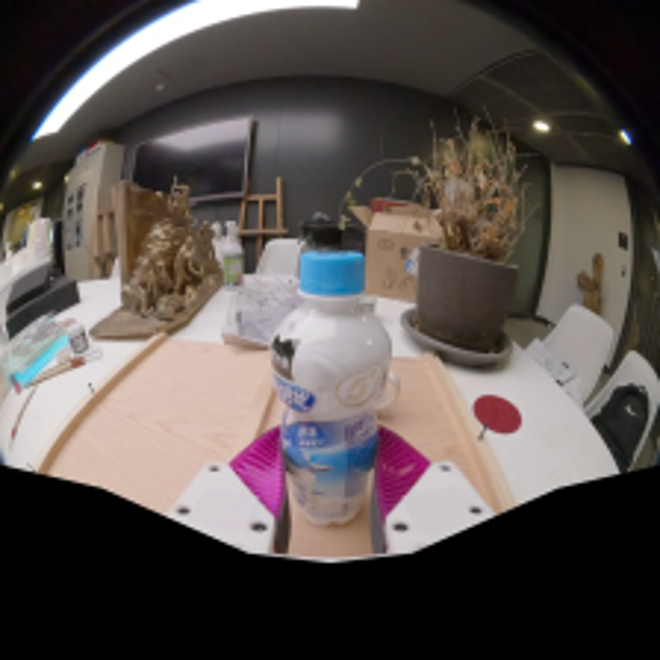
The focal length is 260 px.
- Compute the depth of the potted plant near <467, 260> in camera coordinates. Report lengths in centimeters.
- I'd estimate 39.3 centimeters.
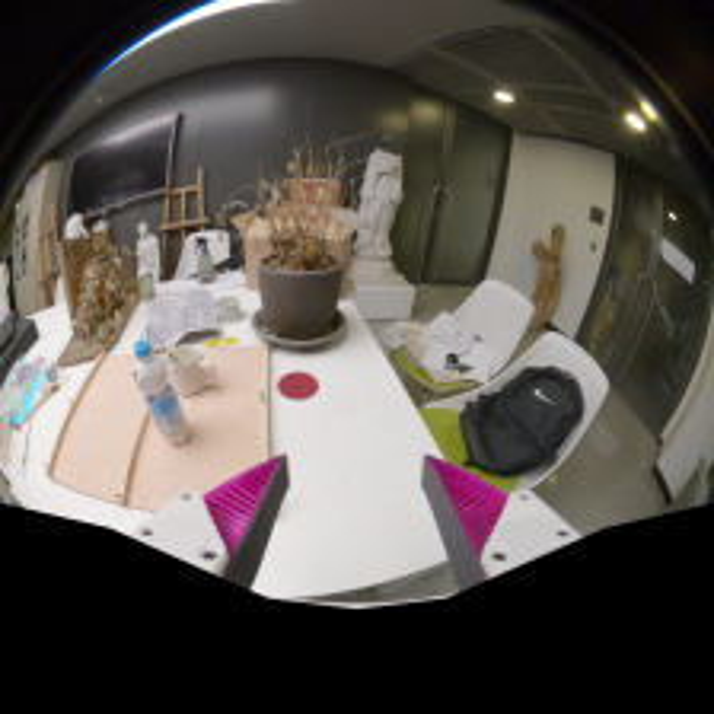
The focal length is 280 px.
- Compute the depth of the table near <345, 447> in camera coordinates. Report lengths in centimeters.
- I'd estimate 48.7 centimeters.
